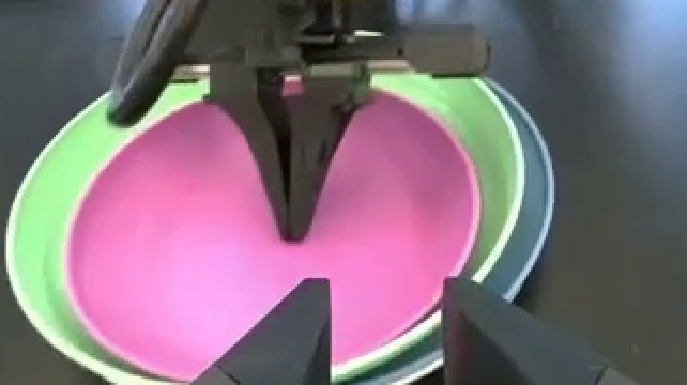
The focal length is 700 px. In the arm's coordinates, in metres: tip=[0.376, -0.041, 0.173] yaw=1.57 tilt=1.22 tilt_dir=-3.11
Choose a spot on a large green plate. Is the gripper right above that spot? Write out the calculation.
Large green plate: pixel (46, 210)
Spot straight below the gripper: below the image
Gap right in the image: about -0.157 m
Gap up in the image: about 0.177 m
Image right, in the arm's axes = (cos(yaw), sin(yaw)) = (cos(1.57), sin(1.57)) = (0.001, 1.000)
Image up, in the arm's axes = (-sin(yaw), cos(yaw)) = (-1.000, 0.001)
Move = gap right * image right + gap up * image up = -0.157 * (0.001, 1.000) + 0.177 * (-1.000, 0.001) = (-0.177, -0.157) m
New position = tip + move = (0.376, -0.041) + (-0.177, -0.157) = (0.199, -0.198) m
Distance to move = sqrt((-0.177)^2 + (-0.157)^2) = 0.237 m
Lined up (within 0.02 m)? 0.237 >= 0.02, so no
